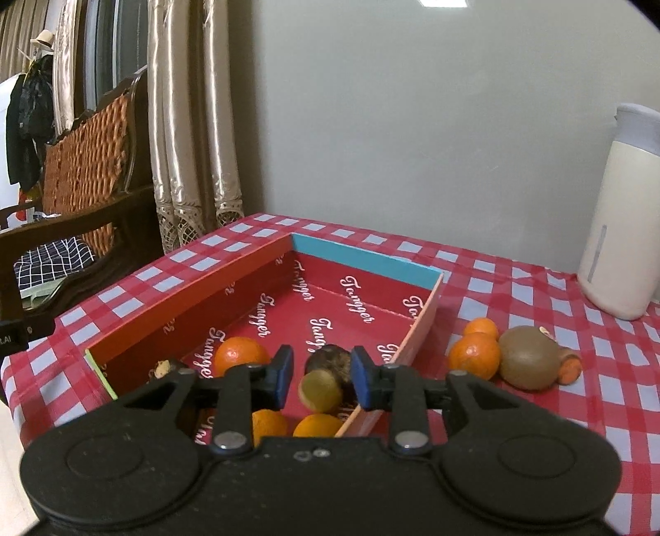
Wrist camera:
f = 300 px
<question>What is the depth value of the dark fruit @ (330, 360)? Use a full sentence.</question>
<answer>Seen from the camera, the dark fruit @ (330, 360) lies at a depth of 0.202 metres.</answer>
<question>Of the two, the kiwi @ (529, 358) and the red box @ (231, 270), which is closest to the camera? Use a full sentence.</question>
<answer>Between the red box @ (231, 270) and the kiwi @ (529, 358), the nearer to the camera turns out to be the kiwi.</answer>
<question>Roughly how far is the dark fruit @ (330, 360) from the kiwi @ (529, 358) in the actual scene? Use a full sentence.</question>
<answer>Between the dark fruit @ (330, 360) and the kiwi @ (529, 358), the distance is 0.149 metres.</answer>
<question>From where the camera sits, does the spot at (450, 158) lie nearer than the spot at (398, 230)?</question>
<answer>Yes</answer>
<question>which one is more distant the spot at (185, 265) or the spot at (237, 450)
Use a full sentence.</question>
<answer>Between the spot at (185, 265) and the spot at (237, 450), the one lying at greater depth is the spot at (185, 265).</answer>
